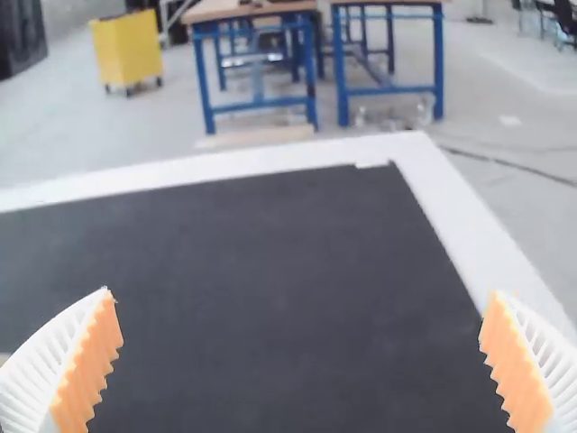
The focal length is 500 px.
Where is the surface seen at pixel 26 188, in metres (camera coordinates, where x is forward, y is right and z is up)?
(1.060, -0.667, 0.098)

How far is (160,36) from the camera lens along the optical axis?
20.997ft

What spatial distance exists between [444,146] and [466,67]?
7.188ft

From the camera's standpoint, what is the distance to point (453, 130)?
3.147 m

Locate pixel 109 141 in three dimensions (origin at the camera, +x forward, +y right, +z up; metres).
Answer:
(3.455, -1.395, 0.649)

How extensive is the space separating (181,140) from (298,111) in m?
0.860

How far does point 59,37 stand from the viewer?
23.275ft

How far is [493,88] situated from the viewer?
13.027ft

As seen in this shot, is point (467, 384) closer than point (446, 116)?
Yes

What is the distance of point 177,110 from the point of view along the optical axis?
3888 mm

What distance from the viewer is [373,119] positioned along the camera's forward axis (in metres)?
3.270

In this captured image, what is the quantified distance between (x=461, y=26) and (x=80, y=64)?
584.1 centimetres

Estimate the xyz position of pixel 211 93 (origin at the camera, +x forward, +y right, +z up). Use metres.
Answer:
(4.197, -0.739, 1.182)

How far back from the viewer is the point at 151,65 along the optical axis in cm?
447.2

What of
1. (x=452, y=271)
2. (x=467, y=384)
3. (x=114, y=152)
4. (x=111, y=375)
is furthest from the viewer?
(x=114, y=152)

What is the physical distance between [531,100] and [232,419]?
4.062 meters

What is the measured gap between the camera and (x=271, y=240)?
2.503ft

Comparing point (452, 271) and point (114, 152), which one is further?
point (114, 152)

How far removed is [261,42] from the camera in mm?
5043

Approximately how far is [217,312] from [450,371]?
0.990 ft

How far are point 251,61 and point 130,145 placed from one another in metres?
1.369

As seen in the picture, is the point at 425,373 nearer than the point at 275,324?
Yes

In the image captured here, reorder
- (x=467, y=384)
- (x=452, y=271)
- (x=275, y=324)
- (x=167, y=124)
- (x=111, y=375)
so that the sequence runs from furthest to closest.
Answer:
(x=167, y=124) → (x=452, y=271) → (x=275, y=324) → (x=111, y=375) → (x=467, y=384)
